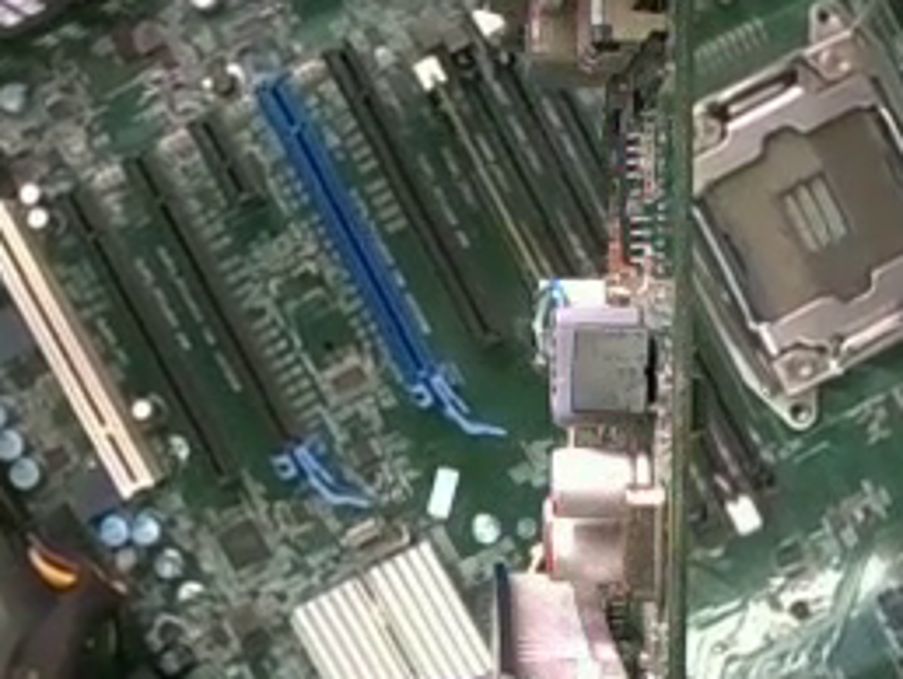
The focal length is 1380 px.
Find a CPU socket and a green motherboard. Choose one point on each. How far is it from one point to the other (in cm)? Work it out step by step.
CPU socket: at (827, 236), depth ≈ 38.0 cm
Green motherboard: at (299, 190), depth ≈ 37.6 cm
Offset in the image plane ≈ 14.6 cm
Depth offset = 38.0 - 37.6 = 0.4 cm
Total distance = √(offset in the image plane² + depth offset²) = √(14.6² + 0.4²) = 14.6 cm
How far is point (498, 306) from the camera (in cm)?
37.9
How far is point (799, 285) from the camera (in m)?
0.380
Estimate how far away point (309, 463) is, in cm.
36.9
